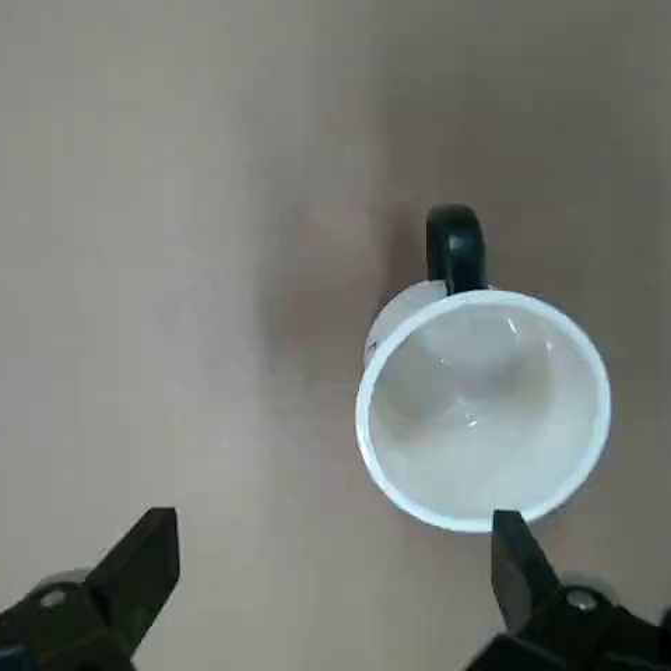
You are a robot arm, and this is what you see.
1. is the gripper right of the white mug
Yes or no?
No.
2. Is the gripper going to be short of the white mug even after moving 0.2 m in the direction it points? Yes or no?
No.
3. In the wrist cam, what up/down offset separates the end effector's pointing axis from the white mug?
0.006 m up.
